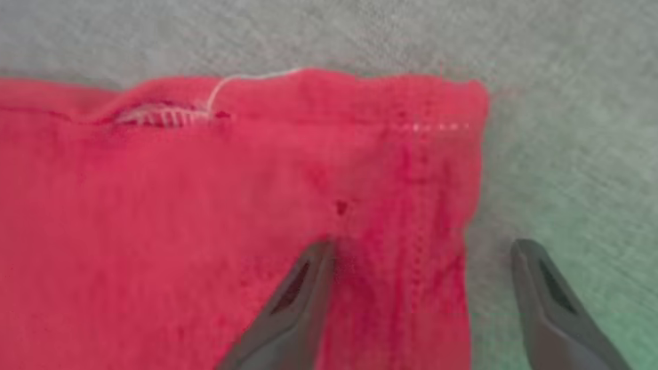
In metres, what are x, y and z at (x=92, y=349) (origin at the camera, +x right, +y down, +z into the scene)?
(-0.063, 0.045, 0.132)

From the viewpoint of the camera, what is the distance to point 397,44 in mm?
122

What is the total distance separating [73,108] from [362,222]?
89mm

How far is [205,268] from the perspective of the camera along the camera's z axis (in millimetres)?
125

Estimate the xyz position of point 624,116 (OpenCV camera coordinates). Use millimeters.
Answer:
(79, -18, 106)

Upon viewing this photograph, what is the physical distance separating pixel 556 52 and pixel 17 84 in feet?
0.515

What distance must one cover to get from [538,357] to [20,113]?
151mm

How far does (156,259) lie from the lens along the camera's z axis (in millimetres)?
129

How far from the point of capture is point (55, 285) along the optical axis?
0.136 m

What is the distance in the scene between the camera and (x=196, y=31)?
139mm

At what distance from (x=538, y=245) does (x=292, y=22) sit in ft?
0.302

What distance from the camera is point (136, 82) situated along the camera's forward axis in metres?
0.142

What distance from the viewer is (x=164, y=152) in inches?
5.00

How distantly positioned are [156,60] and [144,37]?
0.033ft

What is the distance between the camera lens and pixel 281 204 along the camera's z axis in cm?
12.0

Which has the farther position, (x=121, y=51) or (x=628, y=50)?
(x=121, y=51)

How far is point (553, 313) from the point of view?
0.253 ft

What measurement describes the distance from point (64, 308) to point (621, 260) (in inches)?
6.01

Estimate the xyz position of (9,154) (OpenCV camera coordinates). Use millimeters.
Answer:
(-90, -9, 141)

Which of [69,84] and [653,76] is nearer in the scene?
[653,76]
